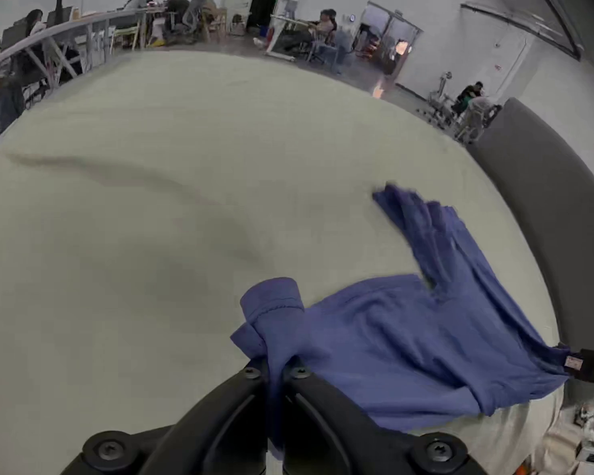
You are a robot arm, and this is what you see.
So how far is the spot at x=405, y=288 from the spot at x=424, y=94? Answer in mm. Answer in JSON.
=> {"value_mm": 8123}
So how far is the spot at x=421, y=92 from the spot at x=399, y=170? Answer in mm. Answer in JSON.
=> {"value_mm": 7723}
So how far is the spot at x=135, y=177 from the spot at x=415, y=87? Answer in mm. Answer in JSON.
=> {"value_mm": 8016}
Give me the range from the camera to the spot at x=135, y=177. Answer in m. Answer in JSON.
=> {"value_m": 0.254}
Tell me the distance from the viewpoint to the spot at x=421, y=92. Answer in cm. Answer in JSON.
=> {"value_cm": 563.0}
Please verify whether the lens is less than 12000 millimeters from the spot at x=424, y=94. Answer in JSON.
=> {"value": true}
